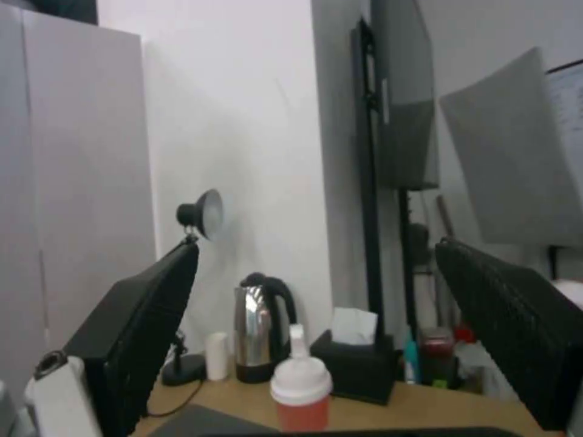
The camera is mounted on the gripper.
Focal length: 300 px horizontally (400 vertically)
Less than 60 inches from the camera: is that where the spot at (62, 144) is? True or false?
True.

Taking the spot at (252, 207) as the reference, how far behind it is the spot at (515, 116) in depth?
~10.2 inches.

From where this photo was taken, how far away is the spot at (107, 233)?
~47.4 inches.

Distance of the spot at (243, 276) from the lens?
~41.6 inches.

